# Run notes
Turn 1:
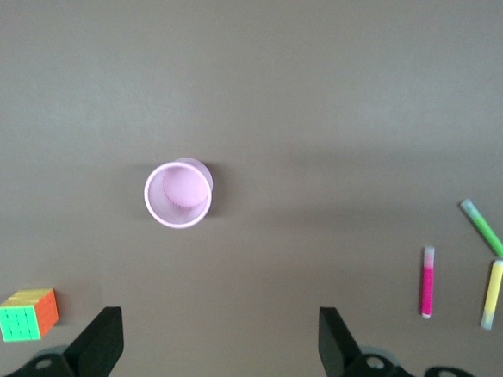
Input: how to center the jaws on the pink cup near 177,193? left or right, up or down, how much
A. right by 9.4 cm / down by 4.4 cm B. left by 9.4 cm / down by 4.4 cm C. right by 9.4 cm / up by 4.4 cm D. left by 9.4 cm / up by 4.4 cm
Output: D. left by 9.4 cm / up by 4.4 cm
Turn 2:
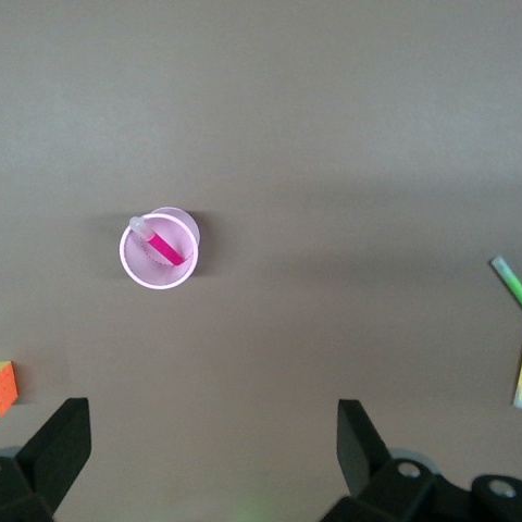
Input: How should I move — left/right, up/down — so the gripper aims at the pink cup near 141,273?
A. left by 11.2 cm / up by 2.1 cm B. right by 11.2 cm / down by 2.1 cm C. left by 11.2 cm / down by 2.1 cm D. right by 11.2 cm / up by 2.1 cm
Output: A. left by 11.2 cm / up by 2.1 cm
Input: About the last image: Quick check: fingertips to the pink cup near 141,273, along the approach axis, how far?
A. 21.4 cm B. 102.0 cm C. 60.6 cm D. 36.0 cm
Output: D. 36.0 cm
